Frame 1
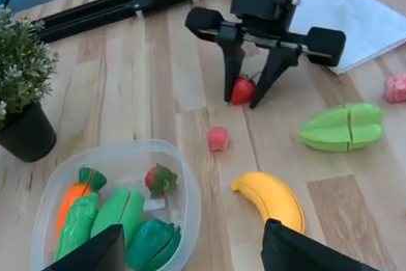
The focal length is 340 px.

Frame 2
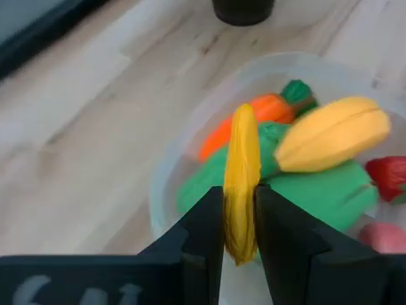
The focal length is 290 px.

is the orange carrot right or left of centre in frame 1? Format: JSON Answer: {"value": "left"}
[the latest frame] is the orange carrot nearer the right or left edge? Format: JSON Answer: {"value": "right"}
